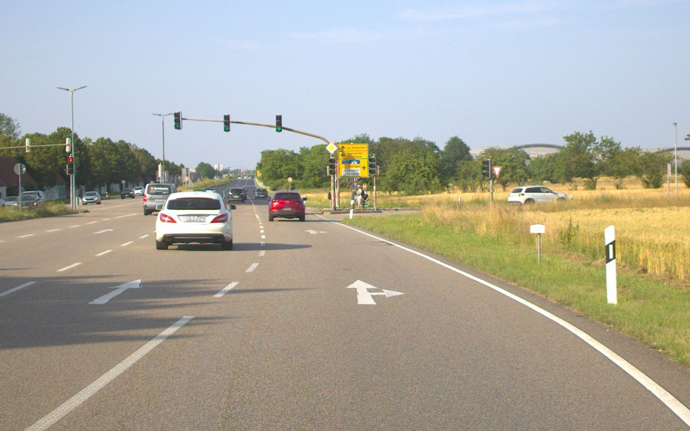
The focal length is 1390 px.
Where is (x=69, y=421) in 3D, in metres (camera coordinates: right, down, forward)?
(-1.79, 1.33, 9.09)

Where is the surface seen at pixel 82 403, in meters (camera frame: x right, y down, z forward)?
(-1.85, 1.32, 9.84)

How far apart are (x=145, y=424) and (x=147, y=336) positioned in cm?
528

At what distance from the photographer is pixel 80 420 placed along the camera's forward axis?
9191 millimetres

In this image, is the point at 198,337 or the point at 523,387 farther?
the point at 198,337

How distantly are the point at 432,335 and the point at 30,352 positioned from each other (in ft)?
13.7

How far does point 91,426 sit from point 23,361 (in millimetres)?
3493

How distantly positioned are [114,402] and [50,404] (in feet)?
1.46

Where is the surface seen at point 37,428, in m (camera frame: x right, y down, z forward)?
(-1.92, 1.32, 8.71)

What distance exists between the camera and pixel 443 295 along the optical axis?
19.8 meters

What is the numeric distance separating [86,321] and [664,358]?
257 inches

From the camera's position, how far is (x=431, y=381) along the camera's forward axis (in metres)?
11.1

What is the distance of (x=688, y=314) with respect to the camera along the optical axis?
1663cm

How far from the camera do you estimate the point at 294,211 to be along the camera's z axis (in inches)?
2620

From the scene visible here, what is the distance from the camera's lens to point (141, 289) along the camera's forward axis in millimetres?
20720

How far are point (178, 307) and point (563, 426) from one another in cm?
918

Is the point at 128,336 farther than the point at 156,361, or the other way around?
the point at 128,336

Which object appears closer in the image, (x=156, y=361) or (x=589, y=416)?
(x=589, y=416)

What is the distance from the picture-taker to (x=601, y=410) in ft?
31.7

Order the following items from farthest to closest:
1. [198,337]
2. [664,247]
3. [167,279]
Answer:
[664,247] → [167,279] → [198,337]

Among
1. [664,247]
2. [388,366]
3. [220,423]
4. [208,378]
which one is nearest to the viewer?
[220,423]

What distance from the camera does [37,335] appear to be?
47.0 feet

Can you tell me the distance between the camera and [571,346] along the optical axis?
13.6 metres
